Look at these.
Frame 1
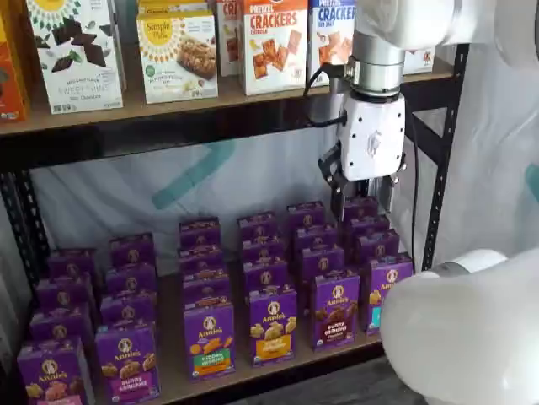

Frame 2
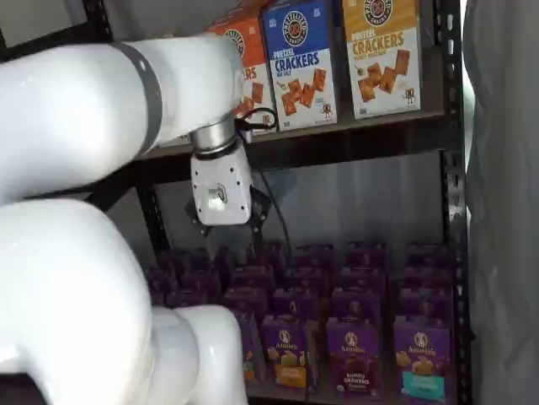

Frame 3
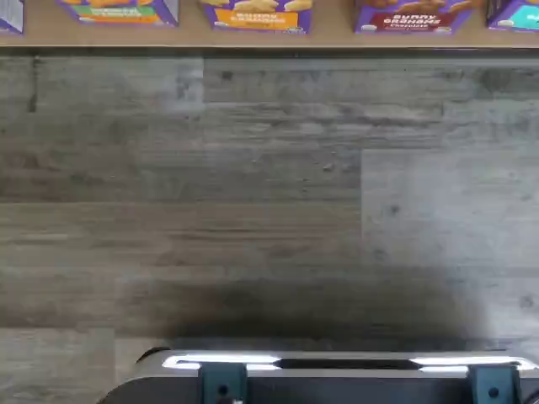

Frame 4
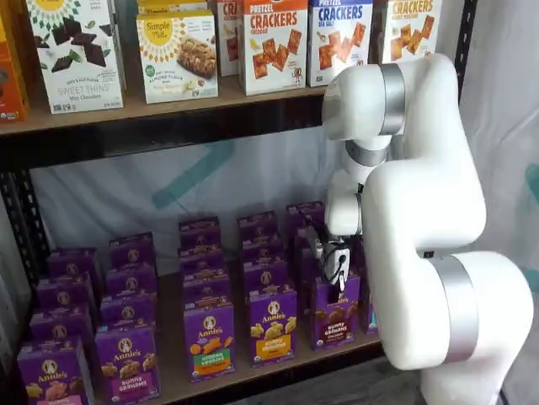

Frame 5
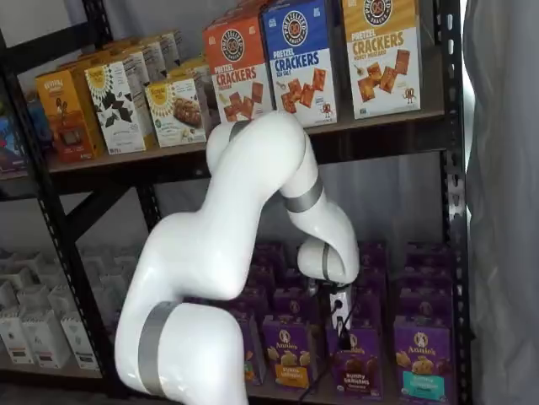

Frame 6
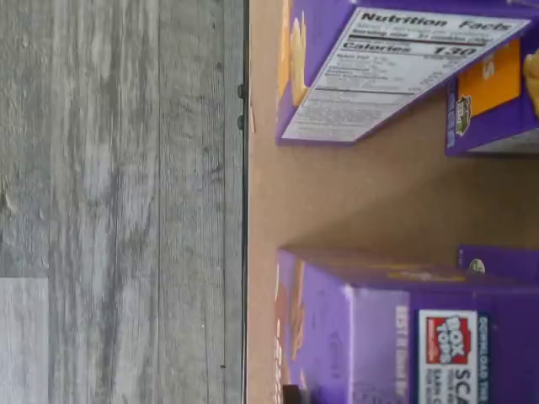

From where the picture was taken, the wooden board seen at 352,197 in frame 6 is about 31.2 centimeters away.
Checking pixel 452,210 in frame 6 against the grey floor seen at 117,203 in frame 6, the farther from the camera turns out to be the grey floor seen at 117,203 in frame 6.
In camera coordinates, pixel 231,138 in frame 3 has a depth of 79.3 centimeters.
